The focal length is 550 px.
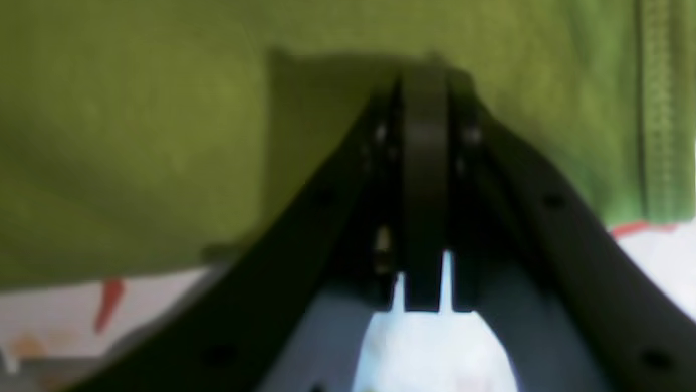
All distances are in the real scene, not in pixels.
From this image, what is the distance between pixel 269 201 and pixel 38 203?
0.148 feet

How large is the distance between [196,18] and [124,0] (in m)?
0.013

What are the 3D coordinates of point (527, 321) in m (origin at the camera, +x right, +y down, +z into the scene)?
(0.026, 0.018, 0.078)

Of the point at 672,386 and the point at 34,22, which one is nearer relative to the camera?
the point at 672,386

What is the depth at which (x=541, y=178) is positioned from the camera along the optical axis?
0.083 metres

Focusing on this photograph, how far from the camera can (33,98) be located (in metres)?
0.115

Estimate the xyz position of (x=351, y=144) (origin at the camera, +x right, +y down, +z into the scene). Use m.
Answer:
(0.001, -0.009, 0.095)

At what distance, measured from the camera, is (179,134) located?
0.115 meters

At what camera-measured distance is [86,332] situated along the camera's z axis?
129 millimetres

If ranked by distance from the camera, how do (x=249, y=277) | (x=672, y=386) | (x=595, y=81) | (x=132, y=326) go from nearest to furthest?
(x=672, y=386)
(x=249, y=277)
(x=595, y=81)
(x=132, y=326)

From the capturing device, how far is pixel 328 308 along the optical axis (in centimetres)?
7.6

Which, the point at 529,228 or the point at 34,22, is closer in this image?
the point at 529,228

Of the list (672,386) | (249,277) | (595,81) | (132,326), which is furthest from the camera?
(132,326)

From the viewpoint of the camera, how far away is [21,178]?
12.0 centimetres

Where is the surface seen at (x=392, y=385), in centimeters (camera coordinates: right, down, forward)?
(1.1, 4.3, 12.8)

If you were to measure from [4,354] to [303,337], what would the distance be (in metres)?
0.093

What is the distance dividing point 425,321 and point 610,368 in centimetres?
7.0

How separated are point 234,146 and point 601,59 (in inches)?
3.03

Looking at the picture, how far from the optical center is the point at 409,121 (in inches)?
3.56

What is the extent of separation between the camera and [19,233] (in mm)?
123

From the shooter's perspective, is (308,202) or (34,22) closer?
(308,202)

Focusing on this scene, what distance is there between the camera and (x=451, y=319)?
0.123 metres
